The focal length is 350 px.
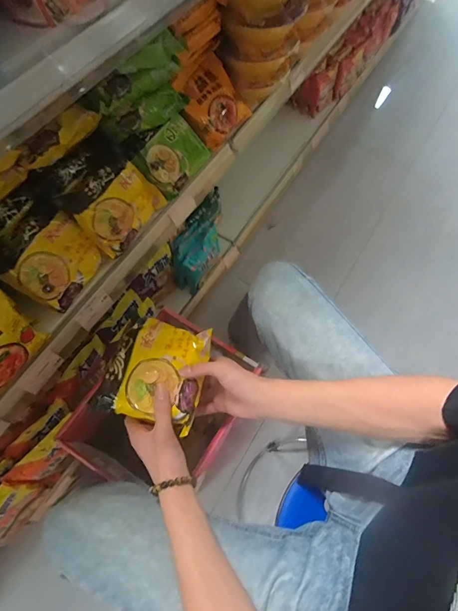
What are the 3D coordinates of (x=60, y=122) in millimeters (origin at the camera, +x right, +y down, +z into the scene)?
(-260, -282, 538)

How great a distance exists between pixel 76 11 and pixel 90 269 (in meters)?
0.362

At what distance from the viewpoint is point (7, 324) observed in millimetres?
482

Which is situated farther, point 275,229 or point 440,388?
point 275,229

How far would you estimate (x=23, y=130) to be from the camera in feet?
1.665

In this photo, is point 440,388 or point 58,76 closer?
point 440,388

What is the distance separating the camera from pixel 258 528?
49.5 cm

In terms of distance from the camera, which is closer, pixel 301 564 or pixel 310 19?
pixel 301 564

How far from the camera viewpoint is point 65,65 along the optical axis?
0.507 metres

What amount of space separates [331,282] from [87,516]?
3.959ft

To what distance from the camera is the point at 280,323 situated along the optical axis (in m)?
0.562

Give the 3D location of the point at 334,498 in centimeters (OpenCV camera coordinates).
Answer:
(14.3, 26.3, 47.7)

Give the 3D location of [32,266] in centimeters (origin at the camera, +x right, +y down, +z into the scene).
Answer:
(-29.8, -5.9, 53.0)

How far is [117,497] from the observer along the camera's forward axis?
462mm

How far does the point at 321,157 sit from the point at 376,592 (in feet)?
4.776

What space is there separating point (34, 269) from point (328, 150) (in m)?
1.309

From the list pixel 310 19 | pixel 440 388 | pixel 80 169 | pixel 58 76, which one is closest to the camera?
pixel 440 388

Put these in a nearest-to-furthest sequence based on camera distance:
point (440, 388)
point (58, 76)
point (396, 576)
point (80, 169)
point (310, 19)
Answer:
1. point (396, 576)
2. point (440, 388)
3. point (58, 76)
4. point (80, 169)
5. point (310, 19)

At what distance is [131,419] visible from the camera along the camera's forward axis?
0.504m

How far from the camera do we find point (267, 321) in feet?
1.901

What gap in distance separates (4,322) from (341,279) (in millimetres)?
1219

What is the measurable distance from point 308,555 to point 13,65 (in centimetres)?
61.4

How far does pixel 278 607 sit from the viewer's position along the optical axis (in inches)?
15.71
